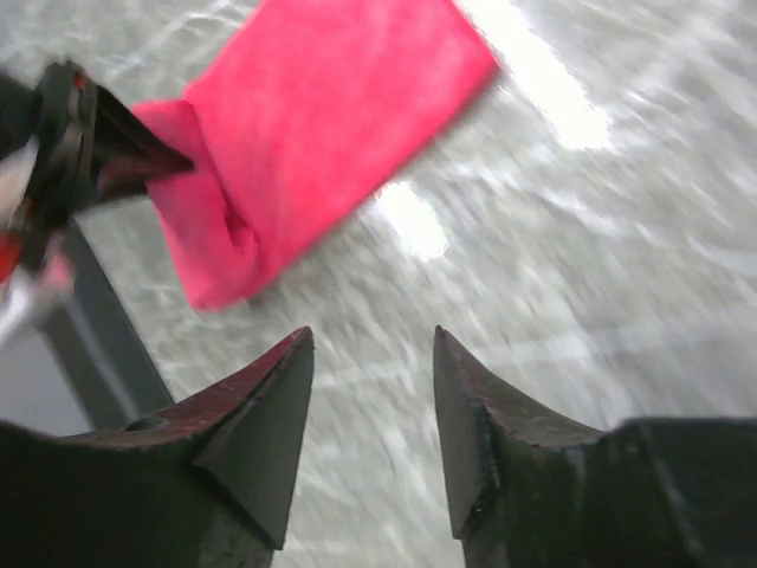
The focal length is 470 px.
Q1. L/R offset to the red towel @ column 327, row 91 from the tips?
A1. Left by 0.036 m.

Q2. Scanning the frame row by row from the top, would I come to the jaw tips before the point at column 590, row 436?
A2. Yes.

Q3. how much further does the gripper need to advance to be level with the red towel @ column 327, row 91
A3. 0.203 m.

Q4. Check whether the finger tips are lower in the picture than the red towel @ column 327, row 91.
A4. Yes.

